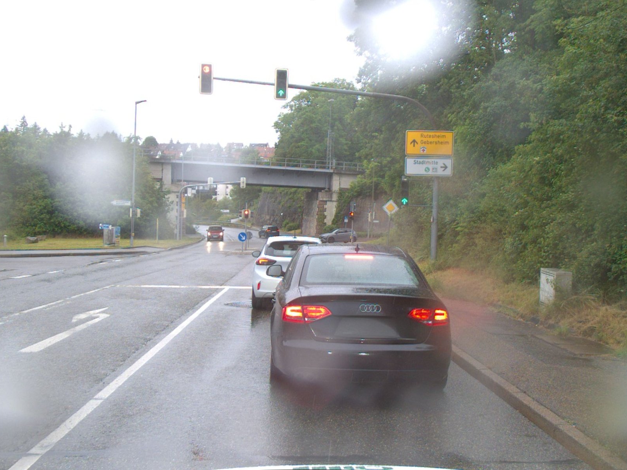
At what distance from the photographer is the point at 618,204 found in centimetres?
1051

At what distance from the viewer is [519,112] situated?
67.8 ft

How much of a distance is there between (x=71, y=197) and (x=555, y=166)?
55.2 metres

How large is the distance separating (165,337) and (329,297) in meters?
4.31

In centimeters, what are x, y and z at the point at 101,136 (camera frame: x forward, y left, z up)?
(7021, 2362, 1044)

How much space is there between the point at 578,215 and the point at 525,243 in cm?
347

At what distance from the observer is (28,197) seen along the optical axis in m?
58.8

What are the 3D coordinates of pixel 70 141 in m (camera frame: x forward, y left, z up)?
(68.53, 26.37, 9.65)

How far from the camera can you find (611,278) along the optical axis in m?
11.0

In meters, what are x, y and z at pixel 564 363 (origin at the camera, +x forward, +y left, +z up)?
(7.57, -3.00, -1.46)

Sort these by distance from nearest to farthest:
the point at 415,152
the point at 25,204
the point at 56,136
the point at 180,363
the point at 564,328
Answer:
the point at 180,363
the point at 564,328
the point at 415,152
the point at 25,204
the point at 56,136

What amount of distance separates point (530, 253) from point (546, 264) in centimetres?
56

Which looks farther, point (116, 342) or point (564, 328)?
point (564, 328)

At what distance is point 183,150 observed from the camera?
69239 millimetres

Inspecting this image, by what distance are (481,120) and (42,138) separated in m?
59.9

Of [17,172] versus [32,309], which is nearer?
[32,309]

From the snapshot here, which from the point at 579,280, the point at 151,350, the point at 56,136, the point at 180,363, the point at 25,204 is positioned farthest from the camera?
the point at 56,136

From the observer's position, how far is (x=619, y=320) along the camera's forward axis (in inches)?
381

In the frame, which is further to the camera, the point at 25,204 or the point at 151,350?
the point at 25,204

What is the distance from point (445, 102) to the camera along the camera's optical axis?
3288 cm

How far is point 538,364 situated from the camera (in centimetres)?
735

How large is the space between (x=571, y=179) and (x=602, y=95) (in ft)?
5.22

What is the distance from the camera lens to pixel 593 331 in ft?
32.5
